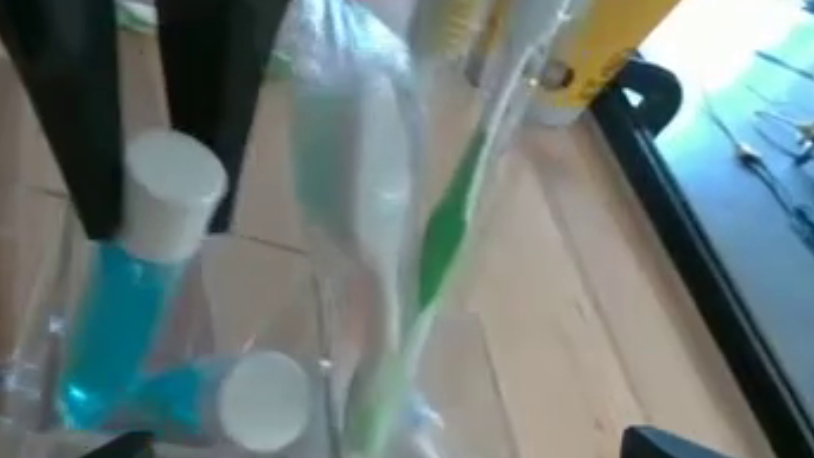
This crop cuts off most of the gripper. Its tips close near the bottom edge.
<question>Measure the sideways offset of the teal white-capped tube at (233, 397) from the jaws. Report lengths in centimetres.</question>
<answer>Left: 3.1 centimetres.</answer>
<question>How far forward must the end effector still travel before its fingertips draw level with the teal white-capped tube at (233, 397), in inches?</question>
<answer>1.9 inches.</answer>
